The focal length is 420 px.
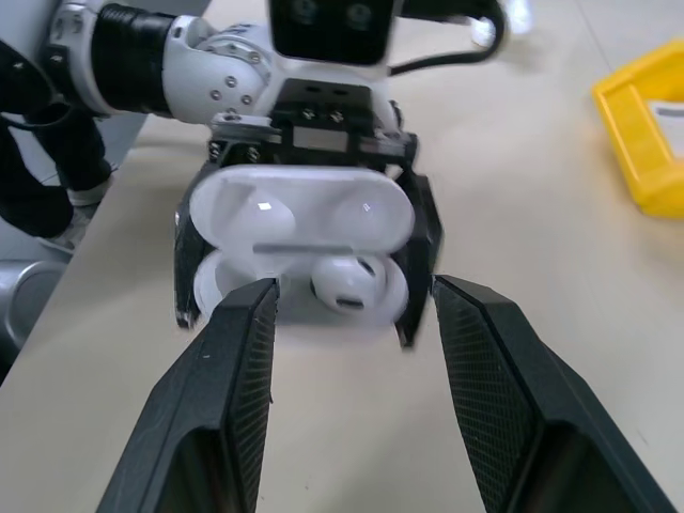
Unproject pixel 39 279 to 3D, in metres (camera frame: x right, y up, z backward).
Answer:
(-0.240, -0.021, -0.338)

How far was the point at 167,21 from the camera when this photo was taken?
21.9 cm

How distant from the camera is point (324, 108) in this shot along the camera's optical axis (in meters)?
0.148

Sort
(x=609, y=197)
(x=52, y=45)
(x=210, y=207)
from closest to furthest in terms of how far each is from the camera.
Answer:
(x=210, y=207), (x=52, y=45), (x=609, y=197)

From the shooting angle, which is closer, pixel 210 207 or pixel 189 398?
pixel 189 398

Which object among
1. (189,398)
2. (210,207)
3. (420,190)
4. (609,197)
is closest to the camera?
(189,398)

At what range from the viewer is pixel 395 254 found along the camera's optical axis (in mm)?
118

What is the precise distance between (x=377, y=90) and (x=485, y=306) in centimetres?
11.3

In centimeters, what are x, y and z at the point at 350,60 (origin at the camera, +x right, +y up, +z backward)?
(0.5, 6.9, -15.0)

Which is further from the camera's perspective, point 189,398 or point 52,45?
point 52,45

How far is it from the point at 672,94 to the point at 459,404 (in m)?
0.395

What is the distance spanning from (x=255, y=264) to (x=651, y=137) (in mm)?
325

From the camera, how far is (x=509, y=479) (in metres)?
0.064

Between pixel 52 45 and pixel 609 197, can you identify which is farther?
pixel 609 197

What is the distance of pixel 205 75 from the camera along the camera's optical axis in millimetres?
219

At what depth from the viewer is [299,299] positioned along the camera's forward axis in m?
0.112

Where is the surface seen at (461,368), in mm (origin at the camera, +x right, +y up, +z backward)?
(25, -23, -84)

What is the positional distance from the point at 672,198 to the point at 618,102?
94mm

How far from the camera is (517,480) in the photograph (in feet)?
0.204

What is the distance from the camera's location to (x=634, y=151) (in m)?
0.309

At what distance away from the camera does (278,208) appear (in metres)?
0.105

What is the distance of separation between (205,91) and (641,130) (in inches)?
12.14

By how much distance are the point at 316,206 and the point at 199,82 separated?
15.5 centimetres
